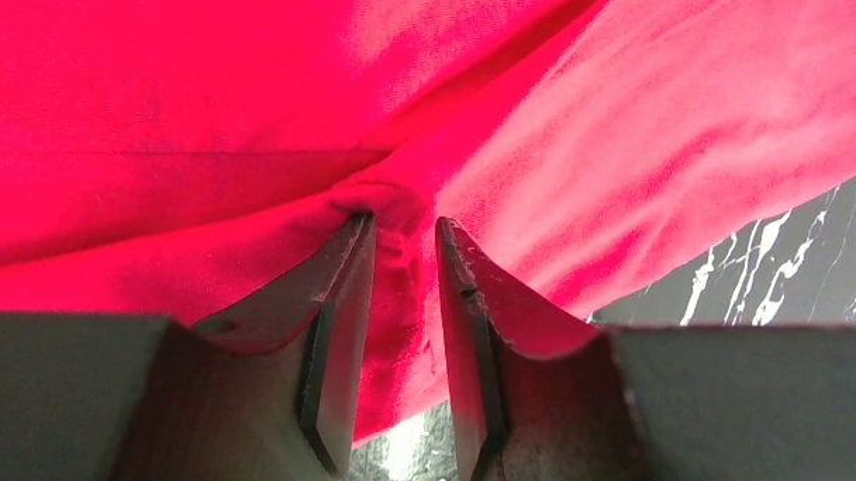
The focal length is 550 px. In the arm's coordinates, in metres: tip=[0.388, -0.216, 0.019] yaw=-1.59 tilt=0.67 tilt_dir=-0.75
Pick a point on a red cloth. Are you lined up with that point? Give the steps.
Red cloth: at (566, 37)
Going straight down, the gripper lands at: (400, 233)
Offset right in the picture ≈ 0.050 m
Offset up in the picture ≈ 0.049 m
Picture right, in the arm's axes = (cos(yaw), sin(yaw)) = (cos(-1.59), sin(-1.59)) = (-0.019, -1.000)
Picture up, in the arm's axes = (-sin(yaw), cos(yaw)) = (1.000, -0.019)
Move = offset right * picture right + offset up * picture up = 0.050 * (-0.019, -1.000) + 0.049 * (1.000, -0.019) = (0.048, -0.051) m
Target = tip + move = (0.388, -0.216) + (0.048, -0.051) = (0.436, -0.267) m
Length of the move = sqrt(0.048^2 + (-0.051)^2) = 0.070 m
Lined up (within 0.02 m)? 0.070 >= 0.02, so no
